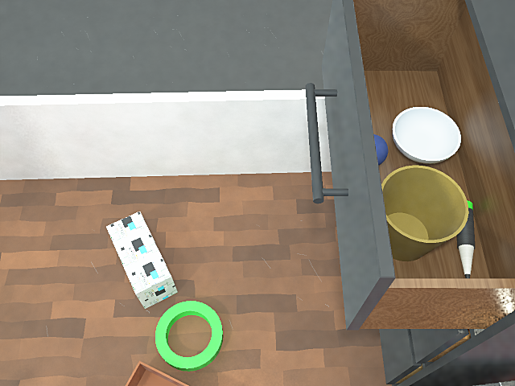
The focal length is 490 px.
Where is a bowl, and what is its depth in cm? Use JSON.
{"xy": [426, 135], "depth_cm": 61.2}
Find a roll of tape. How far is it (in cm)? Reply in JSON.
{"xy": [167, 324], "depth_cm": 81.1}
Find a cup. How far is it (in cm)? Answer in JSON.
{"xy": [422, 211], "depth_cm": 54.1}
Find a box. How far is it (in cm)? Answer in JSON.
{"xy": [142, 260], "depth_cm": 80.8}
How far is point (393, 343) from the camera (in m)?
0.740
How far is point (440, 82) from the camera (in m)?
0.660
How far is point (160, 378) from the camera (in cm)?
78.7
